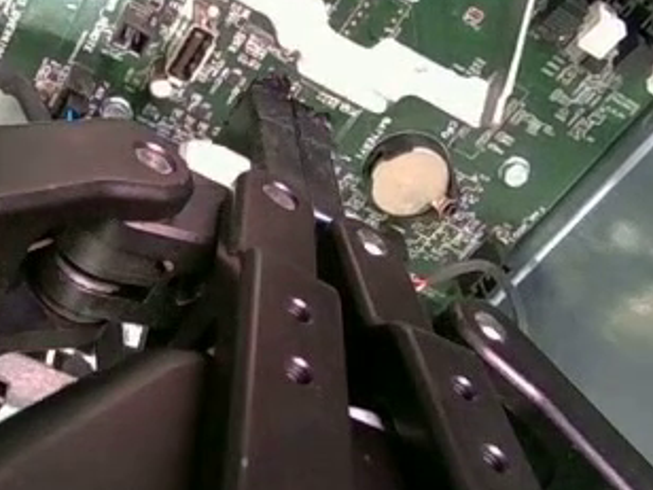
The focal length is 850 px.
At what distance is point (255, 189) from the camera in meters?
0.121

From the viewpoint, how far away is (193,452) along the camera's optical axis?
0.251 feet

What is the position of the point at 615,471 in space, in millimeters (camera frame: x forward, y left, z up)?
(106, -34, -27)

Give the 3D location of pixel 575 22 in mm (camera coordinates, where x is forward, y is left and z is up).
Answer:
(180, -51, 46)

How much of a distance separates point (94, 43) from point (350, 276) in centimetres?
10.2

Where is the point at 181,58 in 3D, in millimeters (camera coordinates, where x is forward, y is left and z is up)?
(179, 32, 40)

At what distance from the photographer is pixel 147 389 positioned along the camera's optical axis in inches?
3.18

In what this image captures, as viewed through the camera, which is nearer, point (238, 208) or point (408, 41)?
point (238, 208)

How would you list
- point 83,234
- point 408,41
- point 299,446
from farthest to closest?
point 408,41, point 83,234, point 299,446

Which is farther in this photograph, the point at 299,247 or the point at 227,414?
the point at 299,247

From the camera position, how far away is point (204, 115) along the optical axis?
20.1 cm

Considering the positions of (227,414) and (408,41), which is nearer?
(227,414)

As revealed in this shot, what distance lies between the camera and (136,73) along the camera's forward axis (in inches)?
7.58

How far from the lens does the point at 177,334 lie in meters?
0.112

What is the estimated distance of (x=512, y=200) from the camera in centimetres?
22.7

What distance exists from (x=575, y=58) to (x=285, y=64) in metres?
0.068

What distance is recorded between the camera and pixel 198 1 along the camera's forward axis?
0.606 feet

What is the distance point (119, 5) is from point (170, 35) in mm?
13

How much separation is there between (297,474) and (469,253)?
0.169 m

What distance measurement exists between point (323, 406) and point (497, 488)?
0.72 inches

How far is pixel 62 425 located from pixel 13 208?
29 mm

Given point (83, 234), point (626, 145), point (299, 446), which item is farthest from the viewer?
point (626, 145)

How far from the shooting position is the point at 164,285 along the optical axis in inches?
4.39
